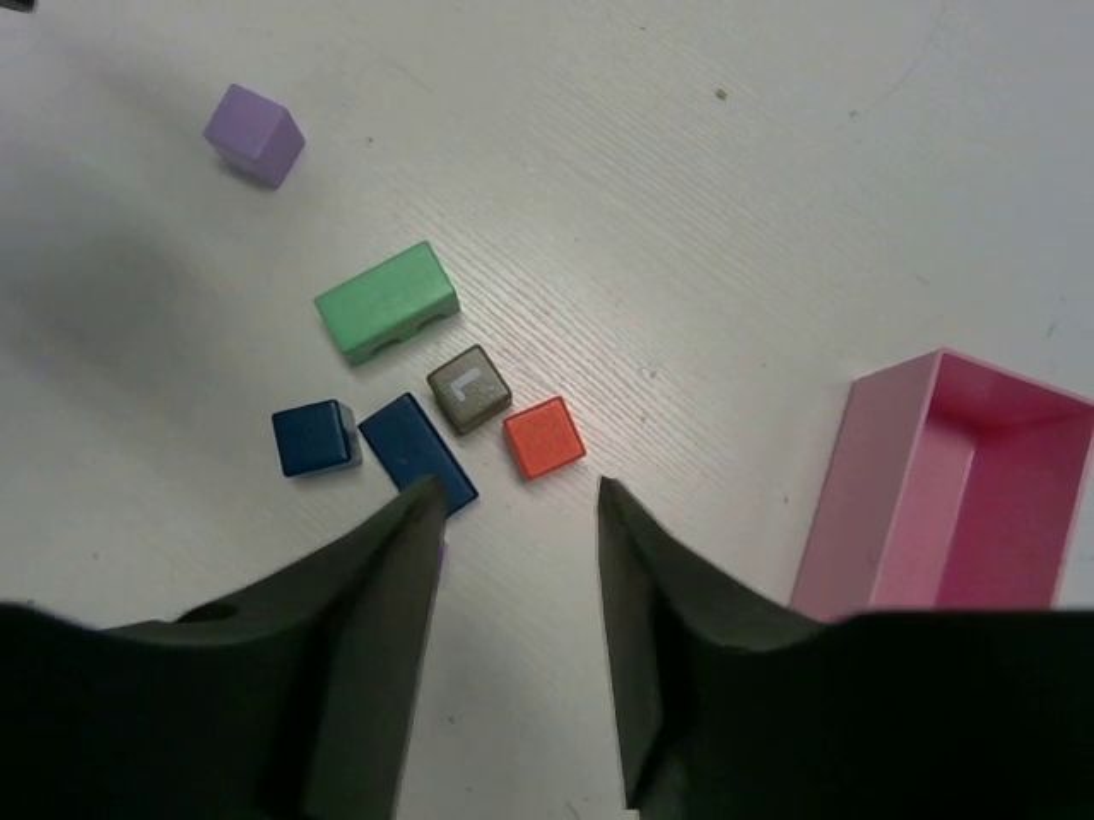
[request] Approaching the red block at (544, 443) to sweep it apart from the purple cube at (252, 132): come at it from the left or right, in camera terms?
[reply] Left
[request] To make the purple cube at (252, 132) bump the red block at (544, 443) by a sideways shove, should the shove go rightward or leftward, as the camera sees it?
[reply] Rightward
